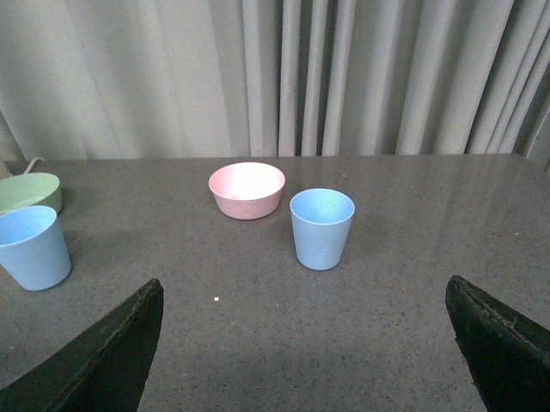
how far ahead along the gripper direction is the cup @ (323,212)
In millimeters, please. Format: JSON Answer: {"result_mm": 310}
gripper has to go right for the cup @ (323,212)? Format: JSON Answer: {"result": true}
